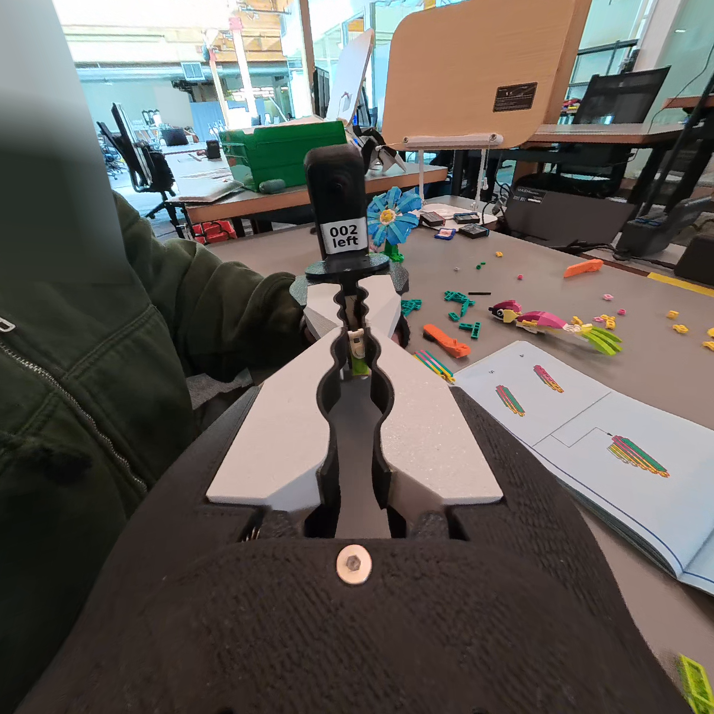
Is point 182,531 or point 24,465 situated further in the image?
point 24,465

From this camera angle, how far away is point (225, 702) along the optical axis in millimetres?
38

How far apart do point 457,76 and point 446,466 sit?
82.5 cm

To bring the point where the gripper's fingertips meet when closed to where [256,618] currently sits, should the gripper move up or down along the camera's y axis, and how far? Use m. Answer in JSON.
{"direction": "down", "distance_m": 0.052}

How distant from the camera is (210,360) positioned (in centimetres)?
34.4

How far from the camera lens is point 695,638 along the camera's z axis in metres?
0.15

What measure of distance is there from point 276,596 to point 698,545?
0.870 ft

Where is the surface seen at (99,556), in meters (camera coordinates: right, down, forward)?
(-0.158, 0.122, 0.184)

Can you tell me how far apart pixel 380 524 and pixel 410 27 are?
910mm

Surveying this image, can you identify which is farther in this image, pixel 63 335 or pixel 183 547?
pixel 63 335

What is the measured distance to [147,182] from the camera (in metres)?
1.51

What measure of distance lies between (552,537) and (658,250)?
27.33 inches

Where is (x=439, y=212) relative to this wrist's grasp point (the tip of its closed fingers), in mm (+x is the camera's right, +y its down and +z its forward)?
(211, -356, 613)

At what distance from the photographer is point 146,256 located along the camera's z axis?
320mm

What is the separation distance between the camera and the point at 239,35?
4.78 m

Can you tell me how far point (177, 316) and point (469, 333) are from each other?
0.35 metres

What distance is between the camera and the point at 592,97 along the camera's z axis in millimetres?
2006

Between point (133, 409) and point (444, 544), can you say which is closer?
point (444, 544)

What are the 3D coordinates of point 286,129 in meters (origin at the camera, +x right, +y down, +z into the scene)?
(-0.170, -0.549, 0.723)

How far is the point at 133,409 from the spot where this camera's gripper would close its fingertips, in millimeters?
211

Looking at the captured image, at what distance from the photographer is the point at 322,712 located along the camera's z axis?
0.04 m

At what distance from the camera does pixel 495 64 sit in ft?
1.89

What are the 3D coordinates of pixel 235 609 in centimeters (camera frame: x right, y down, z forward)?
(-1.8, 3.8, 4.5)

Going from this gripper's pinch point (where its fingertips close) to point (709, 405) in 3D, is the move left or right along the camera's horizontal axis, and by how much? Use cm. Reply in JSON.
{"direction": "right", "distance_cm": 31.0}

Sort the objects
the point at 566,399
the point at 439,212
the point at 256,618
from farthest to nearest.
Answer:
the point at 439,212 → the point at 566,399 → the point at 256,618

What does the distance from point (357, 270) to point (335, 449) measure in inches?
7.21

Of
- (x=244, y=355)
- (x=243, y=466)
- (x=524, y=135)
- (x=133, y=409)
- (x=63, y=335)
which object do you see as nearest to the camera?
(x=243, y=466)
